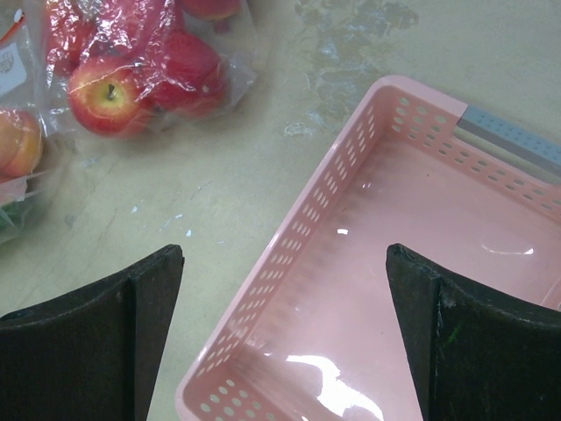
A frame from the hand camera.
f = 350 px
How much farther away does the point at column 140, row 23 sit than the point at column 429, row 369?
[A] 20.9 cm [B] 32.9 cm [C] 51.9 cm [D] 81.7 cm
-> A
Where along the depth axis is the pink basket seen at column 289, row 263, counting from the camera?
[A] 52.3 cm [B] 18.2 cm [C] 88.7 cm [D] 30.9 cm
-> D
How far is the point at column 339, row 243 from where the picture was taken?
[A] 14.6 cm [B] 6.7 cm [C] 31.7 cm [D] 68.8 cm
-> C
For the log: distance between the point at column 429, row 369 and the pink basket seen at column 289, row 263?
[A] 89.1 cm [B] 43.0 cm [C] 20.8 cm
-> C
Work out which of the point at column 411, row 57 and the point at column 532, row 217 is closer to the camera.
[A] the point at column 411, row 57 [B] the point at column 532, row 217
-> B
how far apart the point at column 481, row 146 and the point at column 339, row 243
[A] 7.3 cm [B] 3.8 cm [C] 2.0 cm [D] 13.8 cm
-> D
